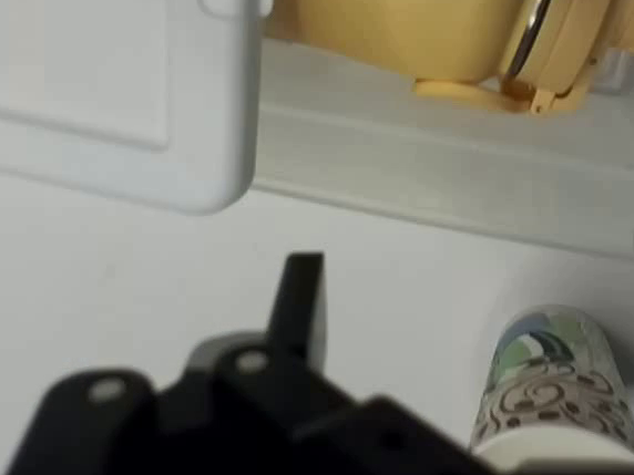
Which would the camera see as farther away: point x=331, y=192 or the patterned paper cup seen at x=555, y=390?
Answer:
point x=331, y=192
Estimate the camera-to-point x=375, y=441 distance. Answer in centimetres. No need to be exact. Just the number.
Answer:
9
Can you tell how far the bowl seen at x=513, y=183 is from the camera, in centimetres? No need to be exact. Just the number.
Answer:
38
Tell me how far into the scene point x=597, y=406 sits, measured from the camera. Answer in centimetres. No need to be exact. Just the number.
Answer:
32
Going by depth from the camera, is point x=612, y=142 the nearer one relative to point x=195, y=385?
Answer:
No.
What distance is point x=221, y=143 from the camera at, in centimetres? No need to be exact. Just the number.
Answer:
28
